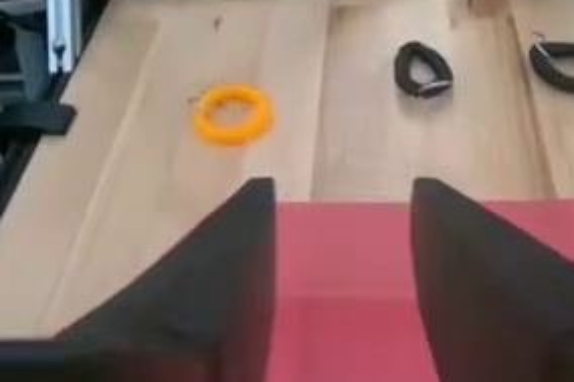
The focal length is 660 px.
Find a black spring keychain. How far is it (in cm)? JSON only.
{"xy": [548, 51], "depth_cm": 44.1}
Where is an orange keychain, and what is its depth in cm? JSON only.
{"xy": [231, 91], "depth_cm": 46.1}
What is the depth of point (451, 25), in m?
0.486
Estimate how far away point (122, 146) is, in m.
0.443
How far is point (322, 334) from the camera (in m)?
0.322
